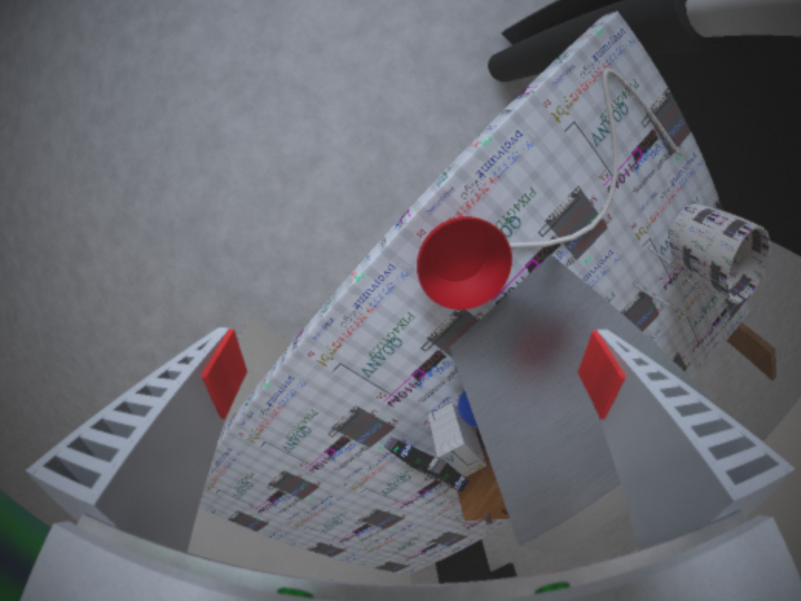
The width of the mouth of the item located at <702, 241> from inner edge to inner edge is 9.2 cm.
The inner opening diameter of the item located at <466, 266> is 8.9 cm.
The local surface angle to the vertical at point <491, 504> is 90°.
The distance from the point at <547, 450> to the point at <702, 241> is 31.1 cm.
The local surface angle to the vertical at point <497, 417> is 0°.
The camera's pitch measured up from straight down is 28°.
